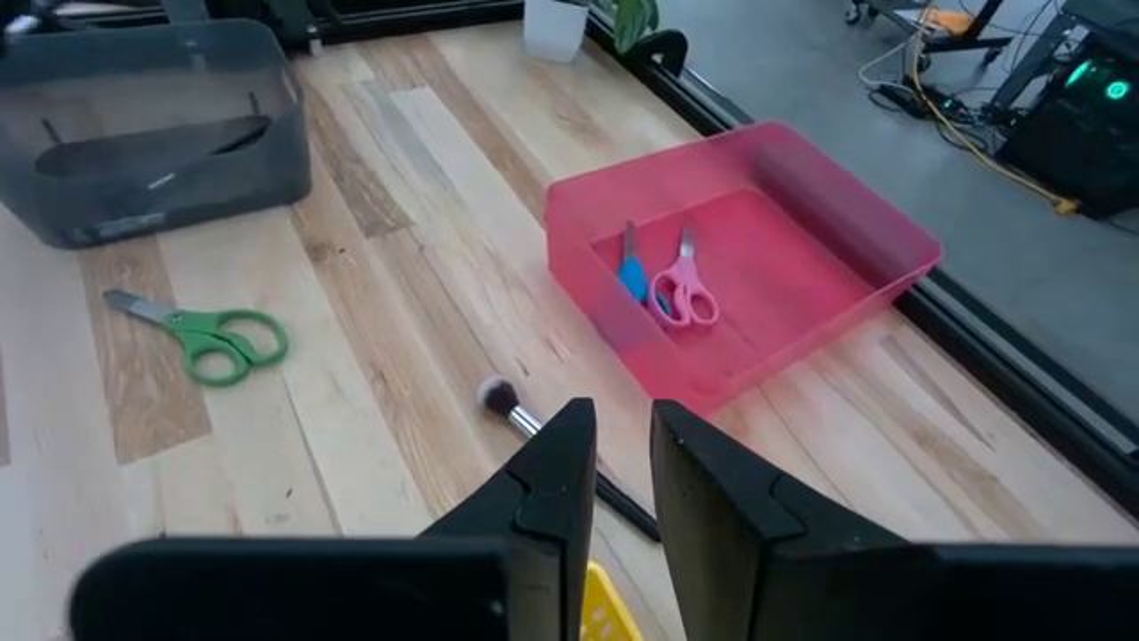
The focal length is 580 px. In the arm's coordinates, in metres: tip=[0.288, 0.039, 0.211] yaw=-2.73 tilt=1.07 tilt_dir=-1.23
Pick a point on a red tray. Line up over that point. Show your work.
Red tray: pixel (890, 234)
Where the gripper would land: below the image
Gap right in the image ≈ 0.274 m
Gap up in the image ≈ 0.302 m
Image right, in the arm's axes = (cos(yaw), sin(yaw)) = (cos(-2.73), sin(-2.73)) = (-0.916, -0.400)
Image up, in the arm's axes = (-sin(yaw), cos(yaw)) = (0.400, -0.916)
Move = gap right × image right + gap up × image up = 0.274 × (-0.916, -0.400) + 0.302 × (0.400, -0.916) = (-0.130, -0.386) m
Goal = tip + move = (0.288, 0.039) + (-0.130, -0.386) = (0.158, -0.347) m
Length of the move = √((-0.130)² + (-0.386)²) = 0.407 m
Lined up before the move (within 0.02 m)? 0.407 ≥ 0.02, so no
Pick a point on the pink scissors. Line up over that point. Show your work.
Pink scissors: pixel (680, 294)
Where the gripper would land: below the image
Gap right in the image ≈ 0.100 m
Gap up in the image ≈ 0.244 m
Image right, in the arm's axes = (cos(yaw), sin(yaw)) = (cos(-2.73), sin(-2.73)) = (-0.916, -0.400)
Image up, in the arm's axes = (-sin(yaw), cos(yaw)) = (0.400, -0.916)
Move = gap right × image right + gap up × image up = 0.100 × (-0.916, -0.400) + 0.244 × (0.400, -0.916) = (0.006, -0.264) m
Goal = tip + move = (0.288, 0.039) + (0.006, -0.264) = (0.294, -0.225) m
Length of the move = √(0.006² + (-0.264)²) = 0.264 m
Lined up before the move (within 0.02 m)? 0.264 ≥ 0.02, so no
